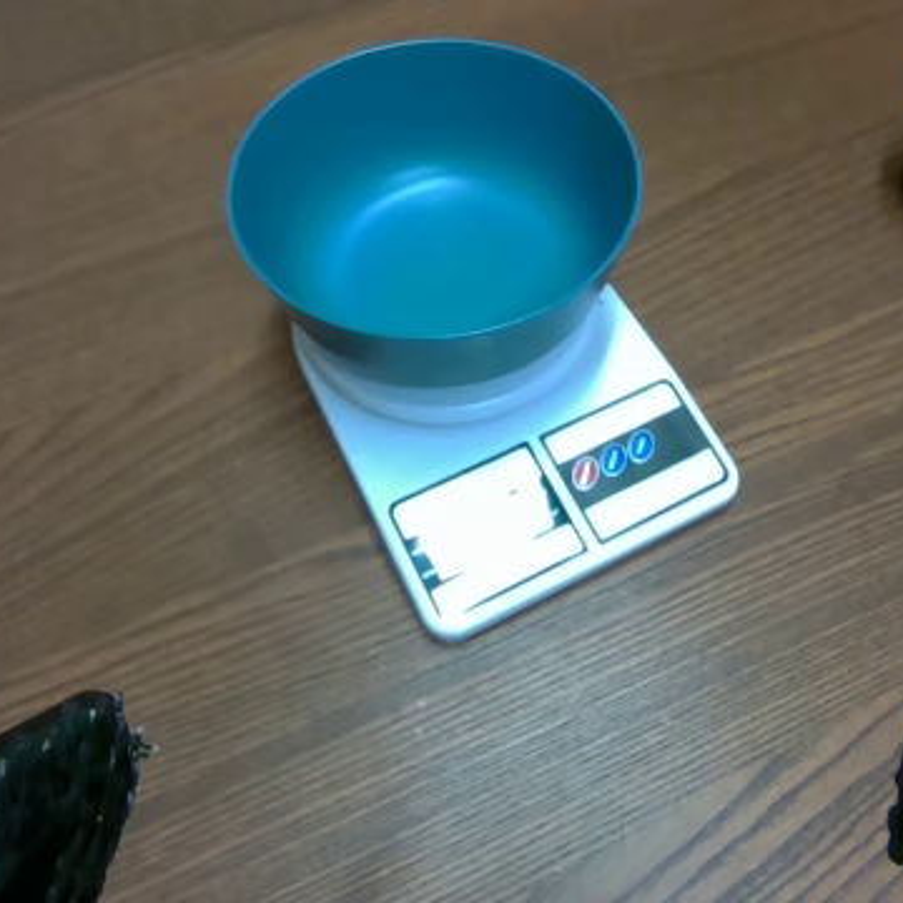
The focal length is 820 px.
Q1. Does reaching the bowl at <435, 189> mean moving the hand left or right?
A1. left

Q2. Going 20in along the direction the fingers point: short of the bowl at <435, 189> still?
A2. no

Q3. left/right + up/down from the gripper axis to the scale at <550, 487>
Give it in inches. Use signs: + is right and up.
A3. 0.4, -3.8

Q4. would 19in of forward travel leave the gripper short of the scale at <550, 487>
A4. no

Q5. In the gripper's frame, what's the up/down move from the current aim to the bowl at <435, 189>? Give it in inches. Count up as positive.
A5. 0.5

